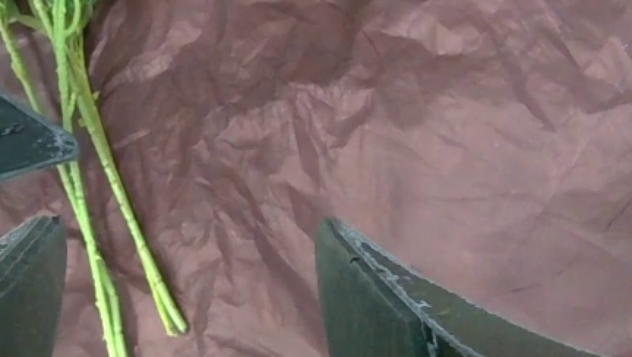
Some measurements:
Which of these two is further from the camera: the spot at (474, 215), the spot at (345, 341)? spot at (474, 215)
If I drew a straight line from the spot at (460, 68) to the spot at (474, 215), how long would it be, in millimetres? 74
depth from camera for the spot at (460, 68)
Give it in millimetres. 332
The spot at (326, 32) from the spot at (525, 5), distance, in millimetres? 103
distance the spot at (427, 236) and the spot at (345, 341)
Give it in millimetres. 215
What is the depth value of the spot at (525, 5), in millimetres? 325
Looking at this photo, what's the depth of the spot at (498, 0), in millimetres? 330
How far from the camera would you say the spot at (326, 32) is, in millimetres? 364
